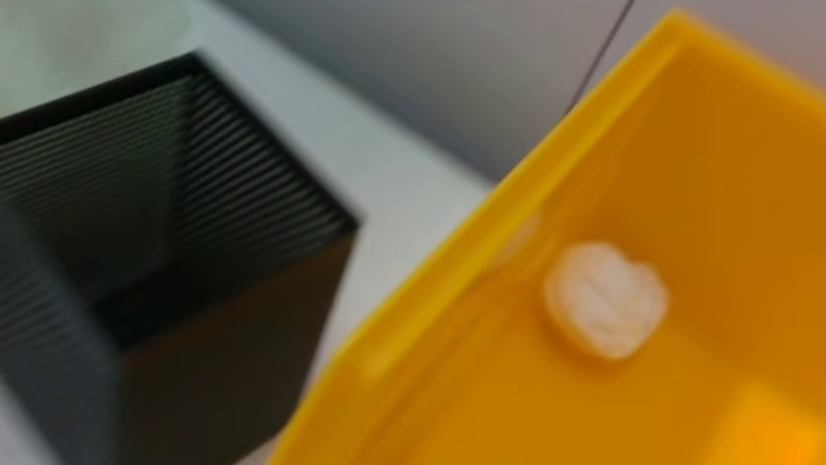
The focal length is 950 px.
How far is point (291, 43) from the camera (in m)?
0.472
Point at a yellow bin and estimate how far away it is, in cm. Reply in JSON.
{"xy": [481, 382], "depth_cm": 32.8}
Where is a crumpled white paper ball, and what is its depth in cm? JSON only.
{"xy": [605, 296], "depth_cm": 34.4}
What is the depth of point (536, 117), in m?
0.410
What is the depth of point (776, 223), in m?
0.329
